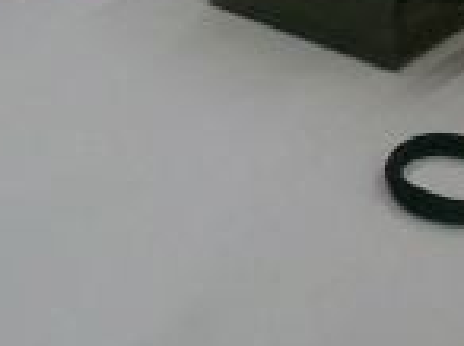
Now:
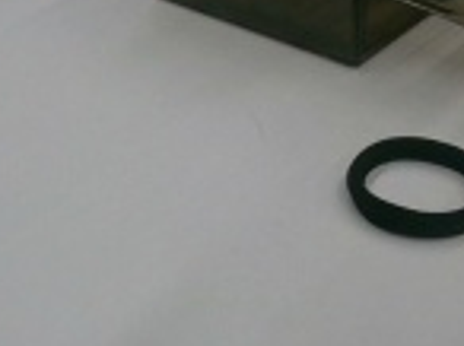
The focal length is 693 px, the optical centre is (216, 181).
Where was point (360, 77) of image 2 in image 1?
[399, 80]
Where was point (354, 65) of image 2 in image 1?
[394, 68]
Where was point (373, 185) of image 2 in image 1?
[410, 175]
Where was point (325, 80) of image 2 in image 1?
[366, 82]
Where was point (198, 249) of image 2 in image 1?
[245, 227]
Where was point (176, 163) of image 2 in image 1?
[224, 152]
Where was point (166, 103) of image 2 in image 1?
[215, 98]
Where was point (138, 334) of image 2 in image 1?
[189, 300]
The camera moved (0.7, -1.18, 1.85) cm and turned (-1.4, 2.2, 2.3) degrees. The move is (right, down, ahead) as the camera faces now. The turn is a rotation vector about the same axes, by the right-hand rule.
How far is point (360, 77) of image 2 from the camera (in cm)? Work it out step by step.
In image 1: (399, 80)
Lens distortion: small
Without the rotation = (399, 80) rotated by (1.4, -2.2, -2.3) degrees = (367, 57)
Parallax in y = 57 - 77 = -20 px
Pixels from centre = 57 - 181 = -124 px
Depth = (focal length * move down - pixels from centre * move ahead) / parallax = (693 * (-1.18) - (-124) * 1.85) / (-20) = (-817.74 - (-229.4)) / (-20) = -588.34 / (-20) = 29.4 cm
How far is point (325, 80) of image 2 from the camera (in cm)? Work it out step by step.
In image 1: (366, 82)
Lens distortion: small
Without the rotation = (366, 82) rotated by (1.4, -2.2, -2.3) degrees = (334, 60)
Parallax in y = 60 - 80 = -20 px
Pixels from centre = 60 - 181 = -121 px
Depth = (focal length * move down - pixels from centre * move ahead) / parallax = (693 * (-1.18) - (-121) * 1.85) / (-20) = (-817.74 - (-223.85)) / (-20) = -593.89 / (-20) = 29.7 cm
